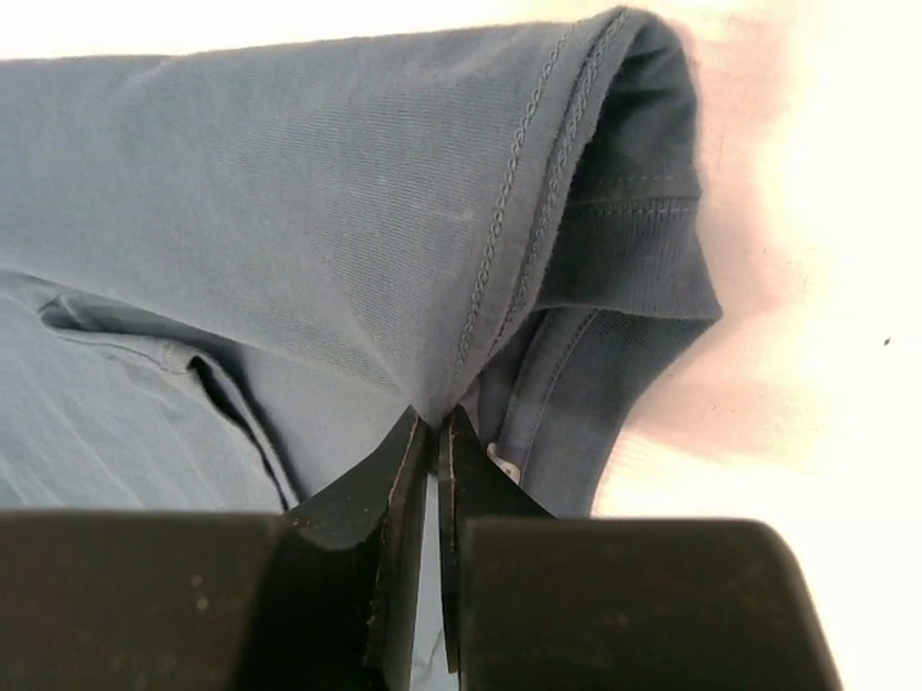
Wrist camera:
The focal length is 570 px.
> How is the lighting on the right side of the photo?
Very bright and washed out.
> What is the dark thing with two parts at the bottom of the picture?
It looks like the pair of dark jaws of a gripper.
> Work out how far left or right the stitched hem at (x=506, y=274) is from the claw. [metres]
Right 0.015 meters
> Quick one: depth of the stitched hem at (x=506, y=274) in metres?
Approximately 0.113 meters
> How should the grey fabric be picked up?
Pinch a raised fold firmly between the jaws and lift slowly so the cloth doesn't slip or snag.
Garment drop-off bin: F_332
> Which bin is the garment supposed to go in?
The garment should go in bin F_332.
